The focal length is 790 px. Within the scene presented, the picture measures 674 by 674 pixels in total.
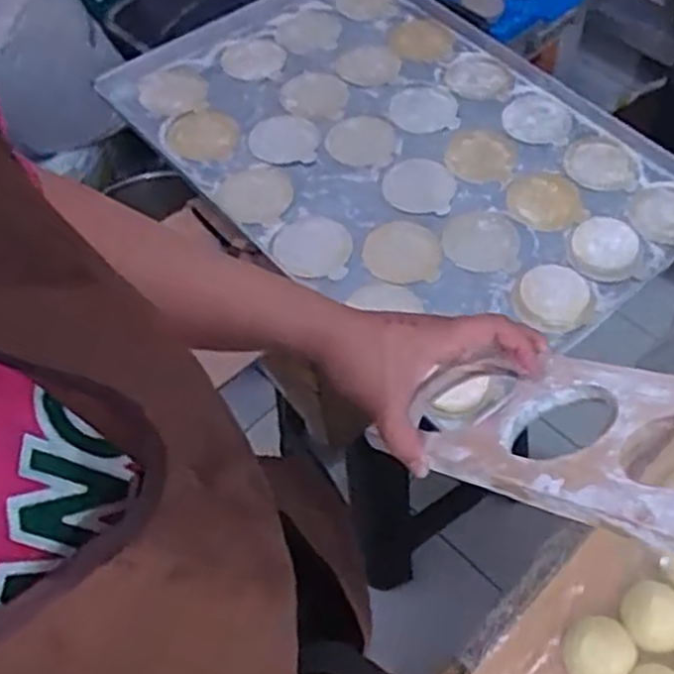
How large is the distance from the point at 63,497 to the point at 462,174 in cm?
68.2

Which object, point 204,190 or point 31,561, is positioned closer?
point 31,561

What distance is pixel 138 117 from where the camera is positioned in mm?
921

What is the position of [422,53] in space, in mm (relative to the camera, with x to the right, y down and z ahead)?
(110, -357, 990)

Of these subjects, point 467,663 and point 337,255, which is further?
point 337,255

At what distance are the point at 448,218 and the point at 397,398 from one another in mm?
381

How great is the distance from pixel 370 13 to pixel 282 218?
36.0cm

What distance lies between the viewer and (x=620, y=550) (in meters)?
0.589

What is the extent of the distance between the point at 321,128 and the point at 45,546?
73.2cm

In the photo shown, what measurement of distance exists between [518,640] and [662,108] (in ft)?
4.991

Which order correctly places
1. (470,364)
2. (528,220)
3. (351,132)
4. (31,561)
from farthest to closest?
(351,132) → (528,220) → (470,364) → (31,561)

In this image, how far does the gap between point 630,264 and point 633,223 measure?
0.052 metres

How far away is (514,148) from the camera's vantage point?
2.835 ft

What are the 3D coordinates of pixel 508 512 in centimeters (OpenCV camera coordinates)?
(30.6, 31.0, 137.0)

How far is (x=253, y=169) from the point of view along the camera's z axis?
0.884m

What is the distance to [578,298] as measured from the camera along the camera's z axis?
2.454ft

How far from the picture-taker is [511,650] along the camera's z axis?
0.573m

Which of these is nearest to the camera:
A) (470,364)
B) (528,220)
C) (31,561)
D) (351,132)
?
(31,561)

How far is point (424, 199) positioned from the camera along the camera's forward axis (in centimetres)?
83.5

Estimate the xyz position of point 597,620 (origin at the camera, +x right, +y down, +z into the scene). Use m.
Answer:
(0.193, 0.209, 0.566)

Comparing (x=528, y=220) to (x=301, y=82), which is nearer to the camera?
(x=528, y=220)

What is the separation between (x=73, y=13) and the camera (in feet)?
4.536

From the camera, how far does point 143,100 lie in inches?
37.96
